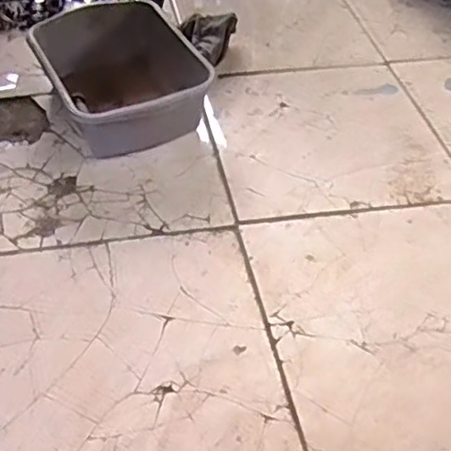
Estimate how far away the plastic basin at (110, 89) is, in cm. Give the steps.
Endpoints: (92, 2), (166, 142)
Physical span: about 29.8 cm
Span in the image = sqrt((166 - 92)^2 + (142 - 2)^2) = 158 px
Focal length: about 630 px
Depth = focal length * physical span / span in the image = 630 * 29.8 / 158 = 118.8 cm
